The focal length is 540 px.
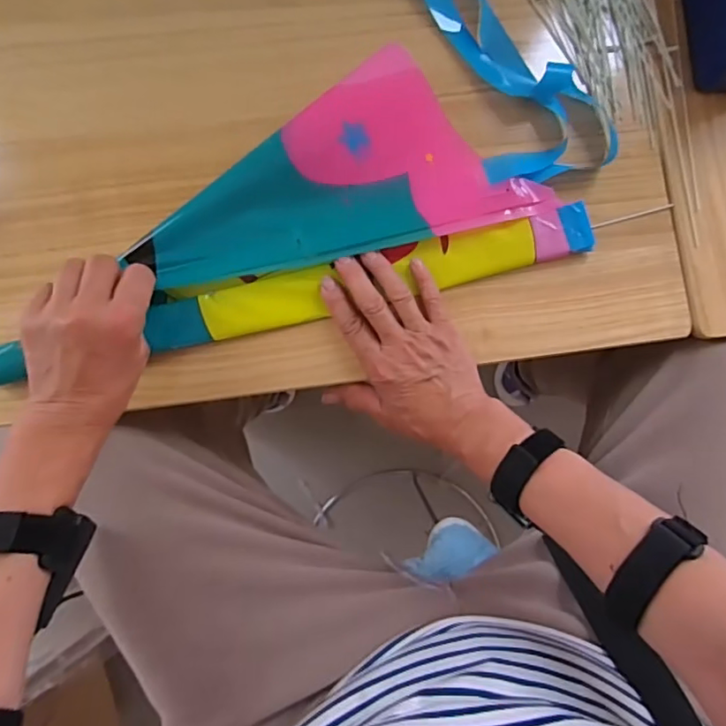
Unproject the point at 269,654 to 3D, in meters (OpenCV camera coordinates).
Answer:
(-0.068, 0.214, 0.447)

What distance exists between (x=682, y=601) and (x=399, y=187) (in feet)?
1.135

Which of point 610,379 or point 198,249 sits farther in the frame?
point 610,379

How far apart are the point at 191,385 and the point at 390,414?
162 mm

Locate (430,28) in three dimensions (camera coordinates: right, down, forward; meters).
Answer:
(0.062, -0.309, 0.462)

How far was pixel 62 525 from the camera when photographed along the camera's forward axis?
0.369 meters

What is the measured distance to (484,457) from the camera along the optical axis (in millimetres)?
409

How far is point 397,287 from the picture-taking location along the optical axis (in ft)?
1.443

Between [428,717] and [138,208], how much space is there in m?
0.427

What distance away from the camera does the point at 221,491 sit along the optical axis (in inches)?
18.95

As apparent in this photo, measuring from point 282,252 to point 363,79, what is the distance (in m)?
0.159

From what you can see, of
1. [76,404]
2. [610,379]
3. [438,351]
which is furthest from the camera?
[610,379]

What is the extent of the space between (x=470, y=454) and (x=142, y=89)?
0.418 m

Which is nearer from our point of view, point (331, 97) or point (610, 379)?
point (331, 97)

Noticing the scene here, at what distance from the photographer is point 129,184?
0.469 metres

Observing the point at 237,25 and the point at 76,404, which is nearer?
the point at 76,404

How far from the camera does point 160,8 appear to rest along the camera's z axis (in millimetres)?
467

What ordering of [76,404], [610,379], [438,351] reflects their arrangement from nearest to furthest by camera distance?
[76,404] → [438,351] → [610,379]

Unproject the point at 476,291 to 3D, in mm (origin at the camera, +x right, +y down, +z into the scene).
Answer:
(99, -65, 465)

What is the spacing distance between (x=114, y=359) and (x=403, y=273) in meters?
0.231

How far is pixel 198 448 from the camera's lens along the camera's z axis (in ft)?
1.676

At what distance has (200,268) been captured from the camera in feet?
1.504

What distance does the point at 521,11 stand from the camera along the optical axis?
0.468m
